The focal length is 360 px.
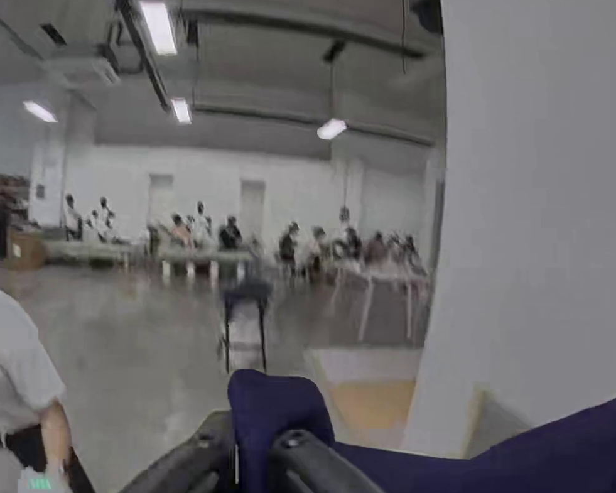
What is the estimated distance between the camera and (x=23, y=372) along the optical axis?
717 millimetres

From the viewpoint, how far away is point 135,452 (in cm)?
163.3

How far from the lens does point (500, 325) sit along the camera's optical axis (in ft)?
3.420

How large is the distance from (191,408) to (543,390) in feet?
7.111

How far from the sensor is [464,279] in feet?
4.132

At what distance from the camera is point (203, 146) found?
669.9cm

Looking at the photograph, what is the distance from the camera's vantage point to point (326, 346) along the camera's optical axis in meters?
3.880

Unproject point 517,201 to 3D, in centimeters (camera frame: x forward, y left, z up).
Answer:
(101.9, -66.7, 14.6)

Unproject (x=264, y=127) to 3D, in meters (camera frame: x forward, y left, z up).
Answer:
(6.995, 0.839, 2.421)

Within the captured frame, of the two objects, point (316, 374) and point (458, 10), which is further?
point (316, 374)

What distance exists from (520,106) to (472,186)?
354mm

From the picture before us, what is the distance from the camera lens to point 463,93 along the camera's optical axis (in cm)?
128.9

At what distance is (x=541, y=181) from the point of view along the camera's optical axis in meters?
0.922

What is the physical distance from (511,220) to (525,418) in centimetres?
59.1

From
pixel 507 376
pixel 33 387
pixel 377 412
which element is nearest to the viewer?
pixel 33 387

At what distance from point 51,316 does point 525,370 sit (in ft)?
14.740

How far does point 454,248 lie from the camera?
133.1 centimetres

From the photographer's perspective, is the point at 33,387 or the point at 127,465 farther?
the point at 127,465

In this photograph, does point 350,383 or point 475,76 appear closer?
point 475,76

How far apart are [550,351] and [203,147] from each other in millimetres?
6850

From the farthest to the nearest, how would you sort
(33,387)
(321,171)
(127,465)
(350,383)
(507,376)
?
1. (321,171)
2. (350,383)
3. (127,465)
4. (507,376)
5. (33,387)

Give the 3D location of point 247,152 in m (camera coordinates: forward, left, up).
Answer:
(6.937, 1.179, 1.885)

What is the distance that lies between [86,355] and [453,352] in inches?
117.42
